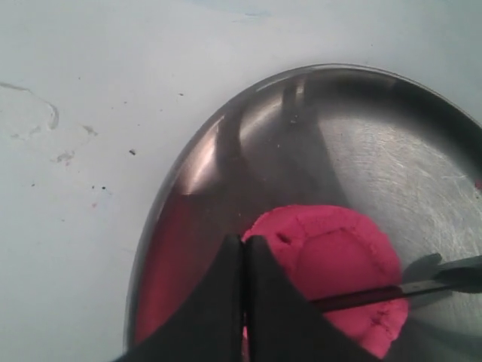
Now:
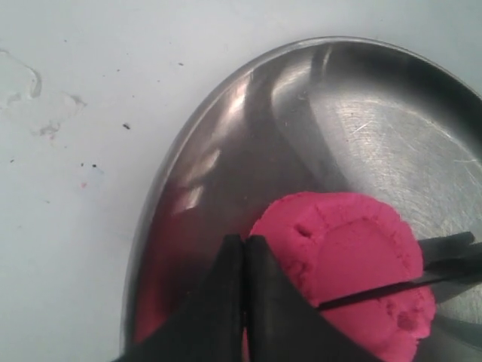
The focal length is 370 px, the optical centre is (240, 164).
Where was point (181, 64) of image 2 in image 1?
[181, 94]
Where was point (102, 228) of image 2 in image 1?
[109, 243]
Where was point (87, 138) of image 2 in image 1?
[98, 163]
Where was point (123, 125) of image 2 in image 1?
[130, 151]
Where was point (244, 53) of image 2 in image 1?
[240, 82]
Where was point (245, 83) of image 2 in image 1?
[239, 110]
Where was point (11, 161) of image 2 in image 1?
[32, 184]
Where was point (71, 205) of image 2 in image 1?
[83, 223]
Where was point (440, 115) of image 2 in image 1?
[430, 133]
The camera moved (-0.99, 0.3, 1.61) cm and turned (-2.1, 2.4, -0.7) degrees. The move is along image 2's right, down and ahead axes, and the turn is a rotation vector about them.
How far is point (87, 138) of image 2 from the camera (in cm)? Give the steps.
Same point in image 1: (98, 163)
Lens distortion: small
With the camera's turn undone = (98, 163) rotated by (2.1, -2.4, 0.7) degrees = (80, 147)
Parallax in y = 147 - 138 = 9 px, too small to triangulate
Depth by eye ≈ 14.0 cm
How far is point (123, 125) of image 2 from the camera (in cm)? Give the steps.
Same point in image 1: (130, 151)
Lens distortion: small
With the camera's turn undone = (130, 151) rotated by (2.1, -2.4, 0.7) degrees = (113, 136)
Parallax in y = 136 - 125 = 11 px
Pixels from centre = 136 - 164 = -28 px
Depth = (focal length * move down - pixels from centre * move ahead) / parallax = (370 * 0.3 - (-28) * 1.61) / 11 = (111 - (-45.08)) / 11 = 156.08 / 11 = 14.2 cm
